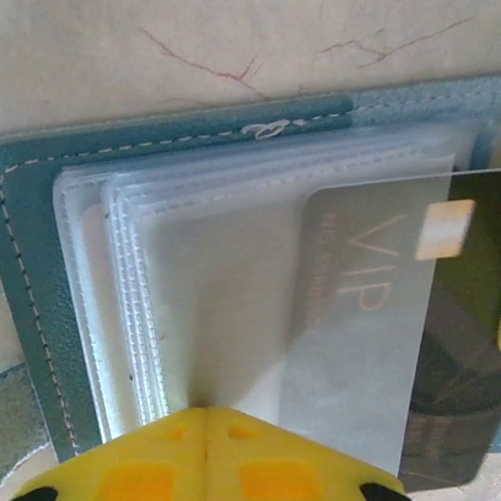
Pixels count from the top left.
Q1. Exercise: find the lateral displacement from the fingertips to the credit card near (368, 311).
(1) right by 30 millimeters
(2) left by 30 millimeters
A1. 1

Q2. Depth estimate for the credit card near (368, 311), please.
(1) 172 millimeters
(2) 62 millimeters
(3) 122 millimeters
(4) 87 millimeters
A2. 4

Q3. Looking at the wrist feed, should the fingers be moved up or down to point at the credit card near (368, 311)?
(1) up
(2) down
A3. 1

